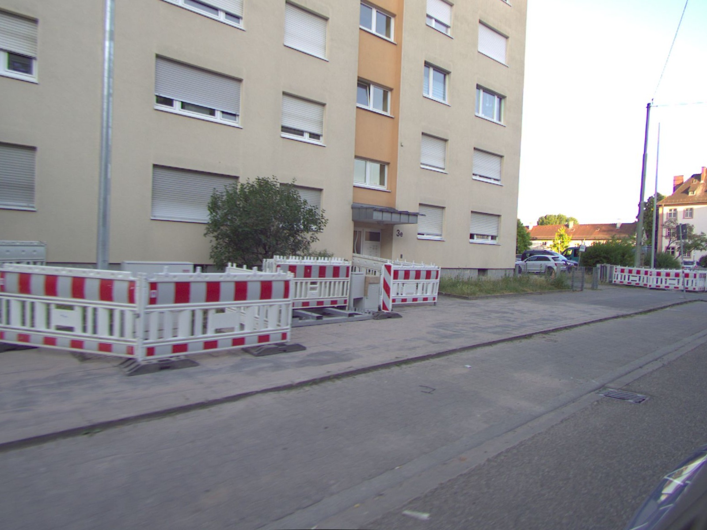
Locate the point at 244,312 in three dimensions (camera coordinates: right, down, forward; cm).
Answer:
(-190, 78, 754)

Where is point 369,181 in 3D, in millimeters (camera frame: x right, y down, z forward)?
(639, -3304, 18125)

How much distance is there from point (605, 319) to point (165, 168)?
1191cm

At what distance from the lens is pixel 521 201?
22446mm

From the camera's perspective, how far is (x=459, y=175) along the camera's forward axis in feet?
63.3

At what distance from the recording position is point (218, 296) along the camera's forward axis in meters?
5.45

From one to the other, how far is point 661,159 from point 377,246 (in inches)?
877

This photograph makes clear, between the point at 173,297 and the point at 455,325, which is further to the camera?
the point at 455,325

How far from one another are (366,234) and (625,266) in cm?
1765

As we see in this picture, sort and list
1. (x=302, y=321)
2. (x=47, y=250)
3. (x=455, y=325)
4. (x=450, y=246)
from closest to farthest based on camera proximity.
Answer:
(x=302, y=321), (x=455, y=325), (x=47, y=250), (x=450, y=246)

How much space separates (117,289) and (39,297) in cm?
118

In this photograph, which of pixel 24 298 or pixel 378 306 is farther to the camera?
pixel 378 306

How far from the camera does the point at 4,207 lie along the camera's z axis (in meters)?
9.10

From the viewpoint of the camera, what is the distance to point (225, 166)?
12331 millimetres

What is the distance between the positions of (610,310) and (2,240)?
15.5 meters

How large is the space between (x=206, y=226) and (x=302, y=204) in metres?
2.84

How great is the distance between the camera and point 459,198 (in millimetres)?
19285

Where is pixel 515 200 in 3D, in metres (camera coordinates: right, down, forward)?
(7.94, -3.07, 22.13)

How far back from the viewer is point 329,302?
9.65m

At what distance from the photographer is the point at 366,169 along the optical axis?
1634 cm

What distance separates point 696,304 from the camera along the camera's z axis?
55.4 ft

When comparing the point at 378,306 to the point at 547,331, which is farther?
the point at 378,306

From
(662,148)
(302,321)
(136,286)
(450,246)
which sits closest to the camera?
(136,286)
